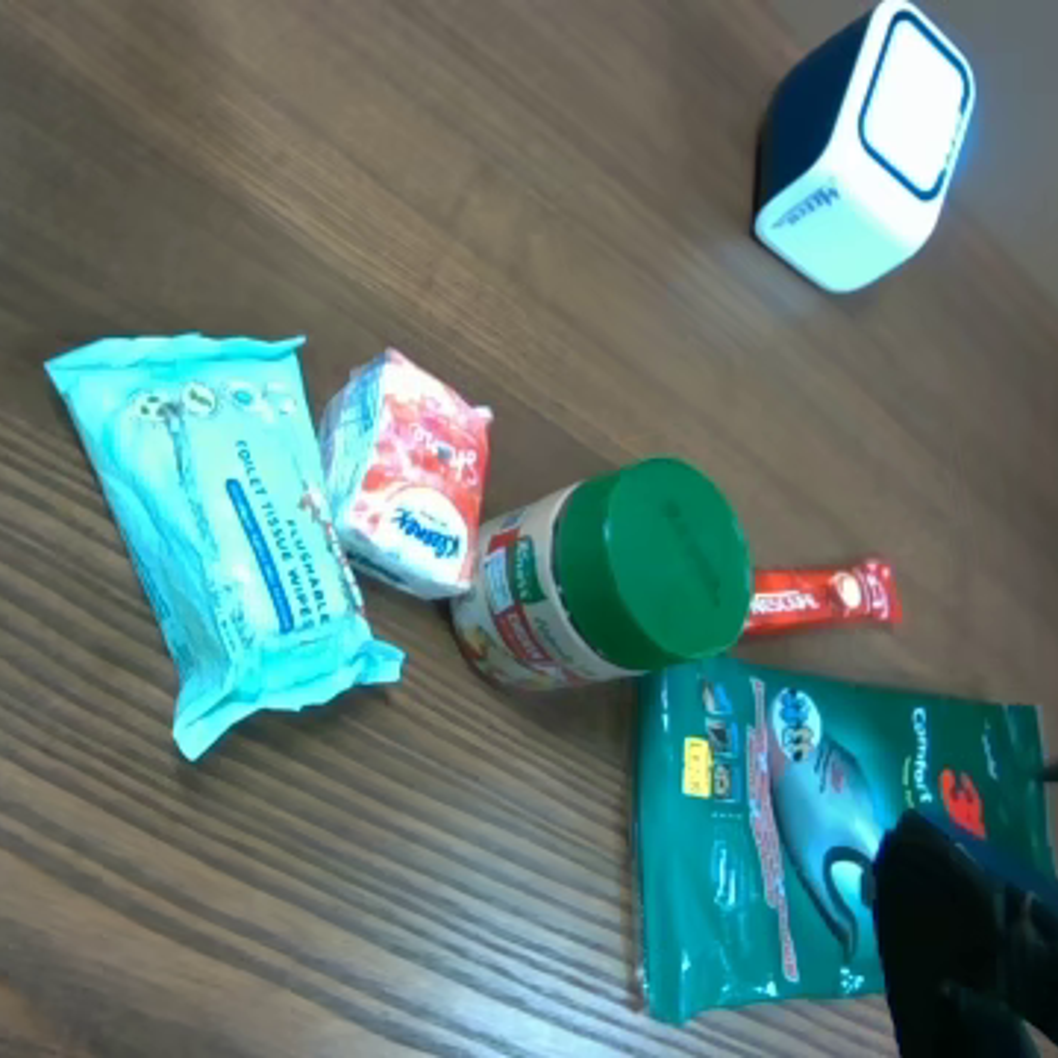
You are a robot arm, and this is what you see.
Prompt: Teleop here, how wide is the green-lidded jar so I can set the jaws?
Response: 61 mm

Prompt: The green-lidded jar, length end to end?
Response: 101 mm

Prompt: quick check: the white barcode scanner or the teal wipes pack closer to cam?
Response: the teal wipes pack

